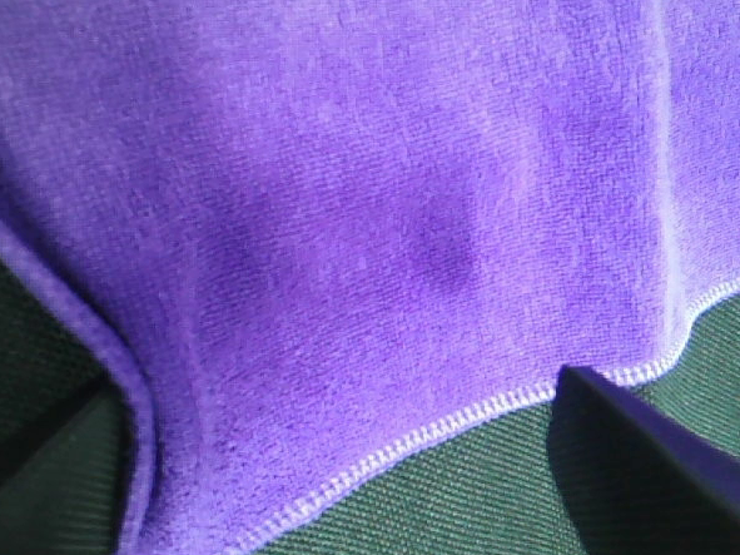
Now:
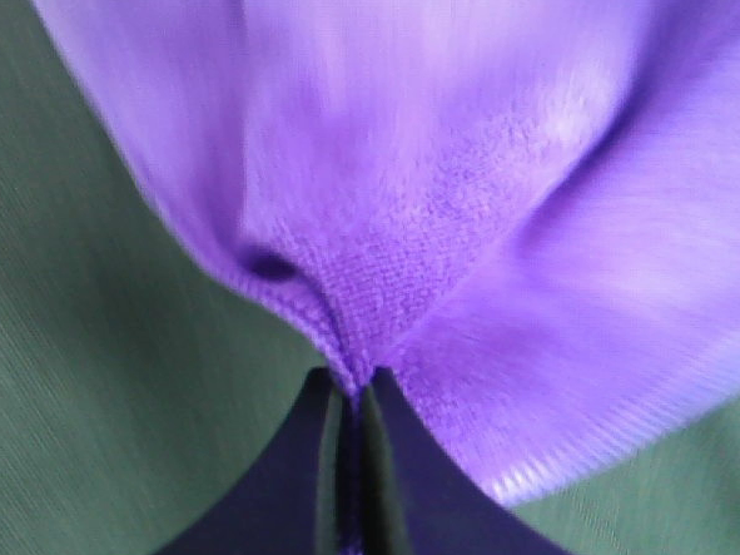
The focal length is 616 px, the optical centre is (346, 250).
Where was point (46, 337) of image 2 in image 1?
out of view
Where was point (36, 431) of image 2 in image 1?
out of view
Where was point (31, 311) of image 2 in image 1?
out of view
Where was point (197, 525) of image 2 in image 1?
on the gripper
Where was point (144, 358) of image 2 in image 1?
out of view
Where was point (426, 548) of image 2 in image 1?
on the gripper
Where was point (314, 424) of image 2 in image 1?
on the gripper
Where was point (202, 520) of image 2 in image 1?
on the gripper
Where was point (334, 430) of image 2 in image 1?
on the gripper
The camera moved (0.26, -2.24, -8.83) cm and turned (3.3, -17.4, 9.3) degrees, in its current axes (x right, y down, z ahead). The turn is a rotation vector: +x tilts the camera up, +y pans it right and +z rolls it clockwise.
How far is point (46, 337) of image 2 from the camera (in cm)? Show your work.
Same point in image 1: out of view, so can't triangulate
Depth by eye ≈ 18.9 cm
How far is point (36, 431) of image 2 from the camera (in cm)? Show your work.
Same point in image 1: out of view, so can't triangulate
Depth by eye ≈ 19.1 cm
